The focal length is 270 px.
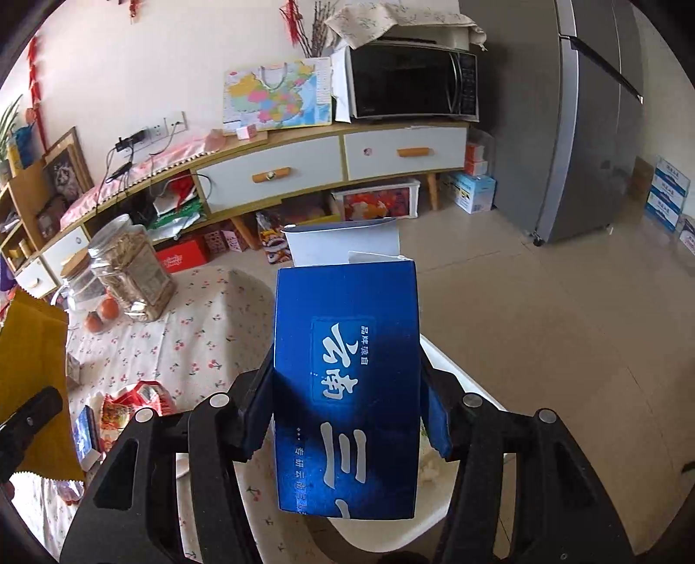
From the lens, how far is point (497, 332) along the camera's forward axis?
2.074ft

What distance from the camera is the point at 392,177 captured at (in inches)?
36.28

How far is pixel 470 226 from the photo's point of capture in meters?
0.993

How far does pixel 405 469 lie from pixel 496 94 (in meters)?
1.207

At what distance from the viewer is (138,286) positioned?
0.299 meters

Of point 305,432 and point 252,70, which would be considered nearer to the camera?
point 305,432

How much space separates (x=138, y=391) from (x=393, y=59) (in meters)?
0.934

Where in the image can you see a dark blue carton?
(348, 382)

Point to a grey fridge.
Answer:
(578, 130)

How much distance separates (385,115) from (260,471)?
890 millimetres

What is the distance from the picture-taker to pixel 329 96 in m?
0.793

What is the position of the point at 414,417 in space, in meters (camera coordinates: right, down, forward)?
(0.023, 0.046, 0.082)

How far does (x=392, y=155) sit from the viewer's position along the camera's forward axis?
0.847 meters

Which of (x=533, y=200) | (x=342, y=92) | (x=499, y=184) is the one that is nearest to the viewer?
(x=342, y=92)

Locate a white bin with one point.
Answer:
(449, 365)

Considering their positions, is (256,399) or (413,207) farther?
(413,207)

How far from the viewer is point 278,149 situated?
745mm

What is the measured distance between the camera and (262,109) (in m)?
0.803

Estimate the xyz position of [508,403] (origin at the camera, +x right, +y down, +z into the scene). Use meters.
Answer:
(0.369, 0.277, 0.487)

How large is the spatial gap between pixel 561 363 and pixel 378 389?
2.408 ft
